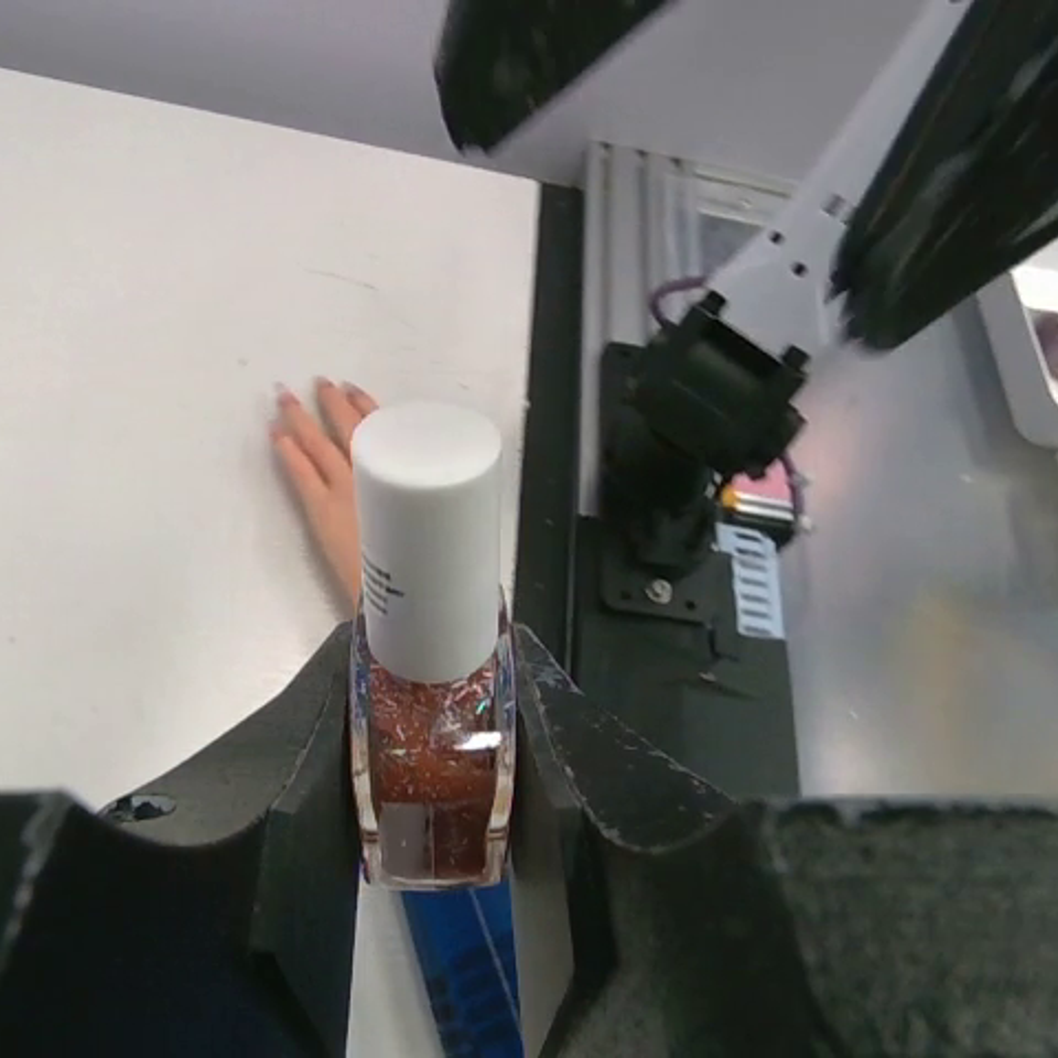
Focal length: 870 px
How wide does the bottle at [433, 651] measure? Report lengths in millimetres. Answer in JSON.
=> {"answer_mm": 21}
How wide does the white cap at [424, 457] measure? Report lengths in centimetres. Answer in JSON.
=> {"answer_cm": 1.5}
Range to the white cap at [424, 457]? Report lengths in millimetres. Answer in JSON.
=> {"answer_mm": 90}
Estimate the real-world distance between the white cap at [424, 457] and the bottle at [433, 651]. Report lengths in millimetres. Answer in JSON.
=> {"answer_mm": 26}
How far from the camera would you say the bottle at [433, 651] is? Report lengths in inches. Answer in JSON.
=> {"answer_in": 4.1}
